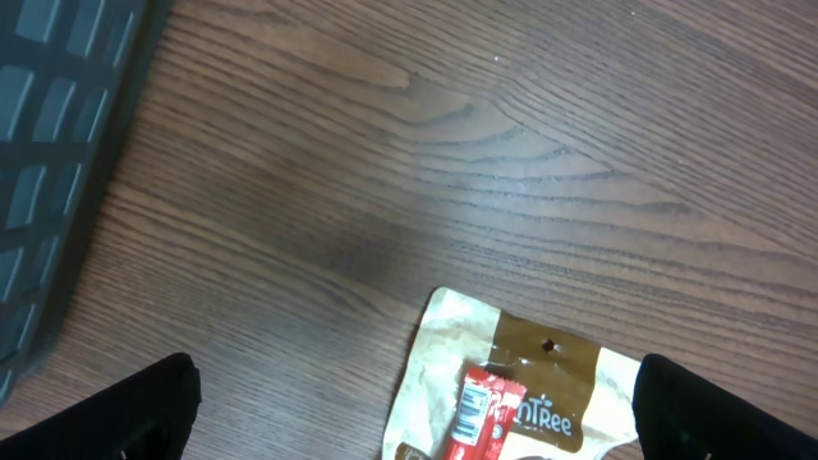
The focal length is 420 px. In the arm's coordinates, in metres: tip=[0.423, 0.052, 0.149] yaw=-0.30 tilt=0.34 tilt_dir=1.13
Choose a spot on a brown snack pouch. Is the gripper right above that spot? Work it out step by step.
Brown snack pouch: at (578, 376)
Spot straight below the gripper: (396, 255)
Error right in the picture: about 0.110 m
Error up in the picture: about -0.072 m
Picture right, in the arm's axes = (cos(yaw), sin(yaw)) = (cos(-0.30), sin(-0.30)) = (0.955, -0.296)
Picture up, in the arm's axes = (-sin(yaw), cos(yaw)) = (0.296, 0.955)
Move = error right * picture right + error up * picture up = 0.110 * (0.955, -0.296) + (-0.072) * (0.296, 0.955) = (0.084, -0.101) m
Target = tip + move = (0.423, 0.052) + (0.084, -0.101) = (0.507, -0.049) m
Distance to move = sqrt(0.084^2 + (-0.101)^2) = 0.131 m
Lined up (within 0.02 m)? 0.131 >= 0.02, so no
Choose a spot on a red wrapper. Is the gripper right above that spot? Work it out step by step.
Red wrapper: at (492, 395)
Spot straight below the gripper: (396, 255)
Error right in the picture: about 0.052 m
Error up in the picture: about -0.072 m
Picture right, in the arm's axes = (cos(yaw), sin(yaw)) = (cos(-0.30), sin(-0.30)) = (0.955, -0.296)
Picture up, in the arm's axes = (-sin(yaw), cos(yaw)) = (0.296, 0.955)
Move = error right * picture right + error up * picture up = 0.052 * (0.955, -0.296) + (-0.072) * (0.296, 0.955) = (0.028, -0.084) m
Target = tip + move = (0.423, 0.052) + (0.028, -0.084) = (0.451, -0.032) m
Distance to move = sqrt(0.028^2 + (-0.084)^2) = 0.089 m
Lined up (within 0.02 m)? 0.089 >= 0.02, so no
